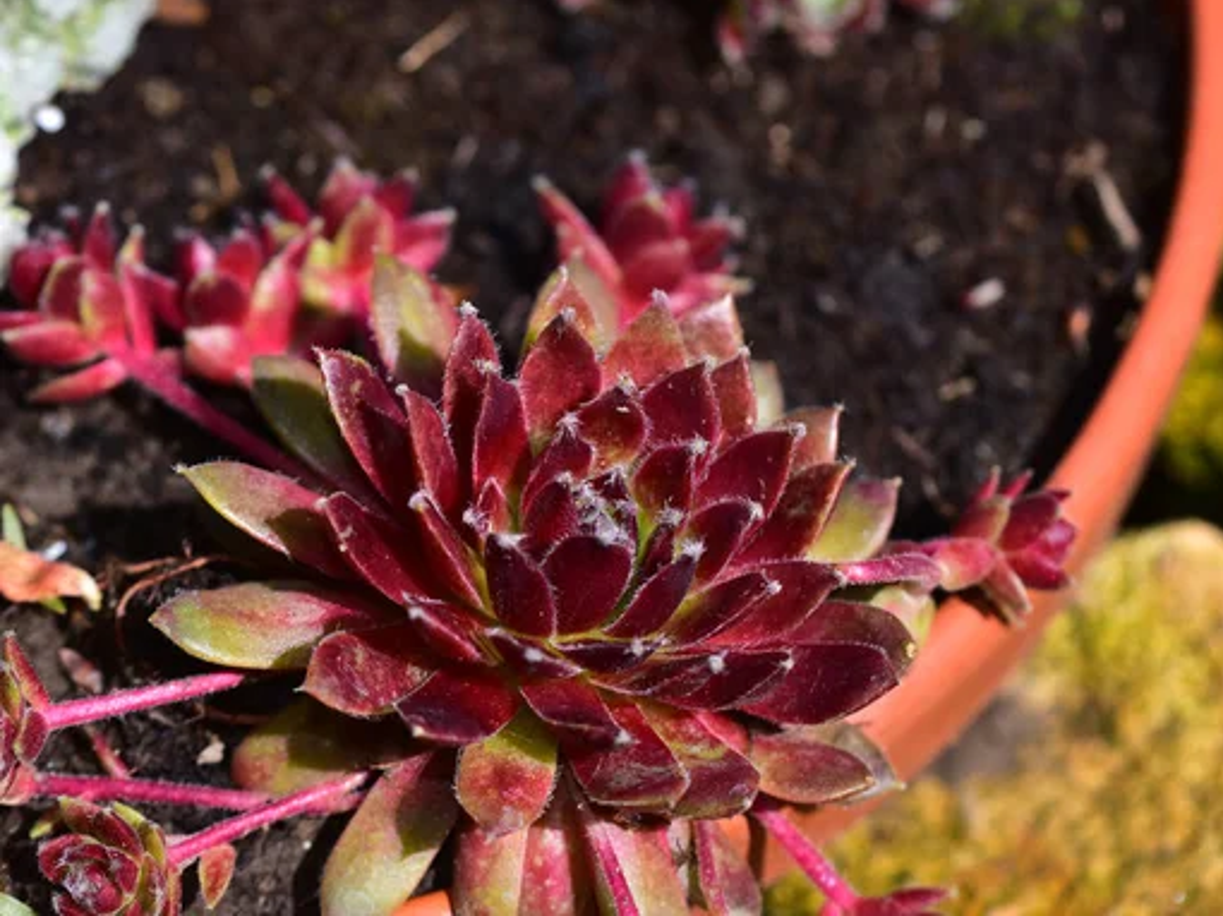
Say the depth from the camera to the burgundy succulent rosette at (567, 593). 249 mm
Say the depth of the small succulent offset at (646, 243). 312 mm
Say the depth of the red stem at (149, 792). 255 mm
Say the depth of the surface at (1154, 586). 369 mm
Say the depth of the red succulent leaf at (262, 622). 255 mm
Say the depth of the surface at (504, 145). 345 mm
